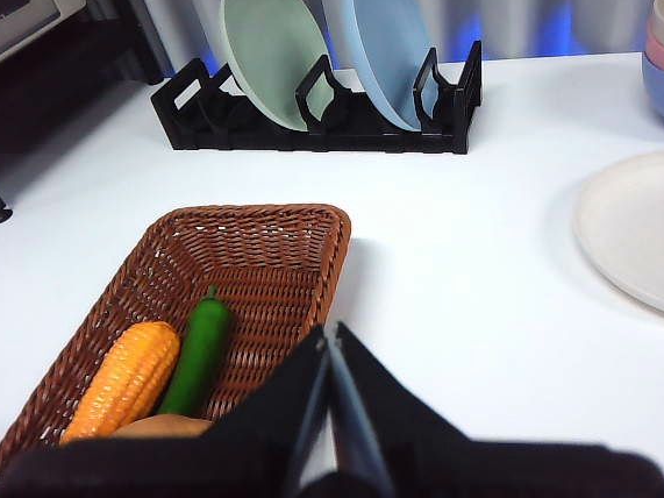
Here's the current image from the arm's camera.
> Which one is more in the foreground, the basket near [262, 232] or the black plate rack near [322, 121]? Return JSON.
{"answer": "basket"}
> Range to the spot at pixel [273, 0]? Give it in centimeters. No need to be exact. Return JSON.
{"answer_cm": 66}
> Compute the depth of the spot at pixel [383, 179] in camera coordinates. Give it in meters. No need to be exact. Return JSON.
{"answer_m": 0.59}
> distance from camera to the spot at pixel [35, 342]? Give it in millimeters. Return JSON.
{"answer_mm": 501}
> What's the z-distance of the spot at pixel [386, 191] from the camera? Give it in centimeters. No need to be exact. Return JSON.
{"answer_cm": 57}
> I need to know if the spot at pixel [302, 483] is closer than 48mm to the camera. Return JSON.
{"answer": false}
